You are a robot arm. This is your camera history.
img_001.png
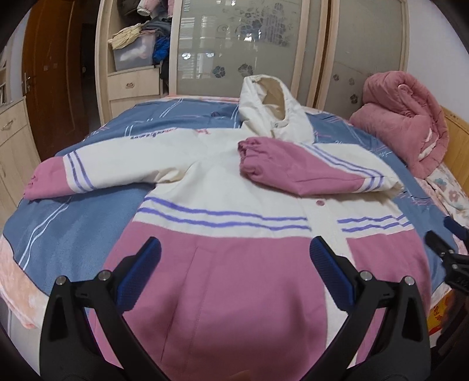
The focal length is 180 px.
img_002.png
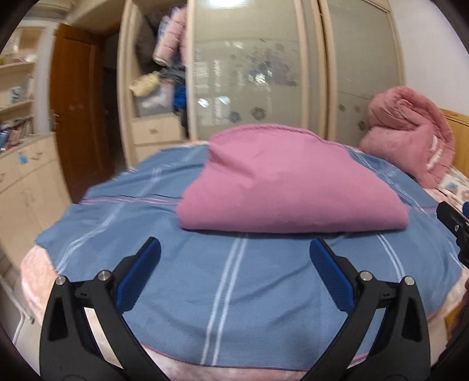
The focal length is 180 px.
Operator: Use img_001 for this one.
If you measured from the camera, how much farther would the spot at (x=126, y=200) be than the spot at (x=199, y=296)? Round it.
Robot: about 0.09m
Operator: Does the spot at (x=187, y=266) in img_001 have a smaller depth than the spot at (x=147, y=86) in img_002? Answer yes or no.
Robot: yes
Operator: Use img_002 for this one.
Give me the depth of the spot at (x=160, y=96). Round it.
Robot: about 1.16m
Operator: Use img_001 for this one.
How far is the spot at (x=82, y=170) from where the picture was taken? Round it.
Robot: about 0.24m
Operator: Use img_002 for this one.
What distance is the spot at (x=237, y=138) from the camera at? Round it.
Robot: about 0.46m
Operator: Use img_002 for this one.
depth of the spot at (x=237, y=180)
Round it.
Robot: about 0.33m
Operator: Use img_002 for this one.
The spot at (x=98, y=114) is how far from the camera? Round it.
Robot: about 1.60m
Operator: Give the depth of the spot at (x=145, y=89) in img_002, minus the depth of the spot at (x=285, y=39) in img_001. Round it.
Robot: 0.30m
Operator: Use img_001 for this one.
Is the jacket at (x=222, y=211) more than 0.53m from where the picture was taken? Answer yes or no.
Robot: no
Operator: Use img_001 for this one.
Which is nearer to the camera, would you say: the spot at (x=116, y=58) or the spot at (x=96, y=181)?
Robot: the spot at (x=96, y=181)
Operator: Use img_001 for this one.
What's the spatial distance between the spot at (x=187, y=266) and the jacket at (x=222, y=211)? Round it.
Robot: about 0.09m
